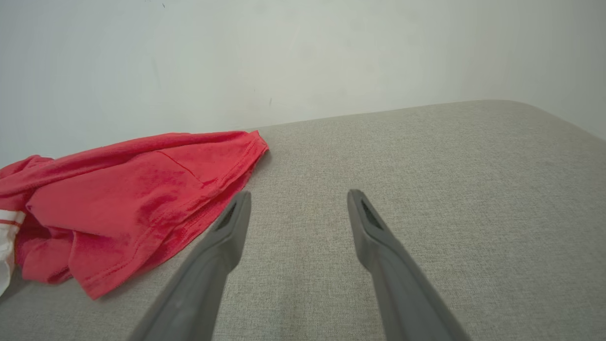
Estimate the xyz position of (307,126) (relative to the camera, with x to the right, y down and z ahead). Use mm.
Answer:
(9, -75, 422)

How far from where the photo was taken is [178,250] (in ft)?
0.707

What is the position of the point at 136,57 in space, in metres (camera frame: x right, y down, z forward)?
(-0.407, -0.275, 0.610)

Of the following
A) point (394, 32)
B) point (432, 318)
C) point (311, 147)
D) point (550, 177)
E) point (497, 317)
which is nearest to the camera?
point (432, 318)

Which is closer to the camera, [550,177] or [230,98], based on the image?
[550,177]

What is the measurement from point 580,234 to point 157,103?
0.810 m

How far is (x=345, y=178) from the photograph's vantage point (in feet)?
0.857

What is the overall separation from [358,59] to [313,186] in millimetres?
417

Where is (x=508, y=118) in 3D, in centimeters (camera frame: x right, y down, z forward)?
(29.6, -7.6, 33.8)

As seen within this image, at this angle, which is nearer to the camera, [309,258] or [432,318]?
[432,318]

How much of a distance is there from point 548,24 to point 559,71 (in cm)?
11.2

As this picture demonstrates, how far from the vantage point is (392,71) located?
56.5cm

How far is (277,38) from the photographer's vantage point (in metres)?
0.559

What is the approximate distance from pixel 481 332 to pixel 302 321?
0.357 feet

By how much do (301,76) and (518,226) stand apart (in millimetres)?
521

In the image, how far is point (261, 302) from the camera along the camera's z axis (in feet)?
0.549

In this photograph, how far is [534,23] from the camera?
19.03 inches

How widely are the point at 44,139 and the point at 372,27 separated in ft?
3.342

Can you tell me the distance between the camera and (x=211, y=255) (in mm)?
74

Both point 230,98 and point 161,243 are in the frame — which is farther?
point 230,98

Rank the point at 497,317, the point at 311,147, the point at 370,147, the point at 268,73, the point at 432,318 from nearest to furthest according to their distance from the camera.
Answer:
the point at 432,318, the point at 497,317, the point at 370,147, the point at 311,147, the point at 268,73

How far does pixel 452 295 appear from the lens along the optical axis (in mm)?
147

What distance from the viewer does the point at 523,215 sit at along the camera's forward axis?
0.186 m
